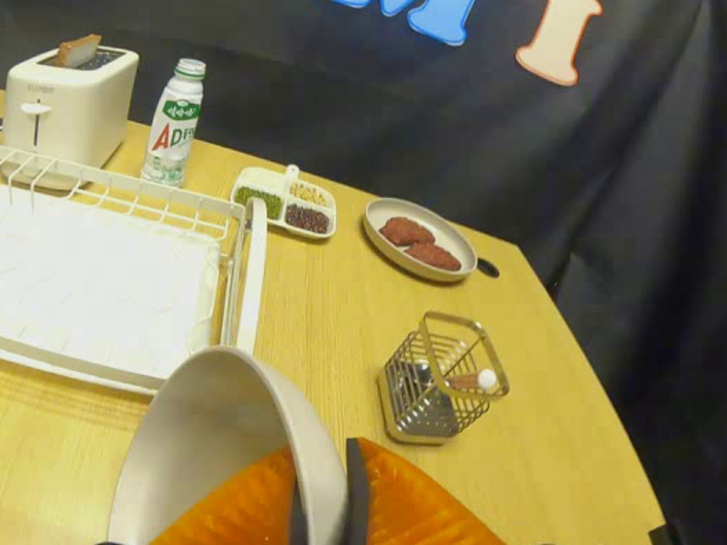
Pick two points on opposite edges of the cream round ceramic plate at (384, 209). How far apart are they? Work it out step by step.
True size: about 19.2 cm
Edge pixels: (363, 213), (473, 268)
Size in pixels = sqrt((473 - 363)^2 + (268 - 213)^2) = 123 px
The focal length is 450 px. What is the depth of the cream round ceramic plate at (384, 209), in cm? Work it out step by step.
Distance = focal length * true size / size in pixels = 450 * 19.2 / 123 = 70.2 cm
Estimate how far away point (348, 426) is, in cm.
35.4
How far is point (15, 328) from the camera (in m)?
0.303
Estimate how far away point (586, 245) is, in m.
1.029
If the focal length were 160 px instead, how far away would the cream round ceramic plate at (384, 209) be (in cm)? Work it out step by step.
Distance = focal length * true size / size in pixels = 160 * 19.2 / 123 = 25.0 cm
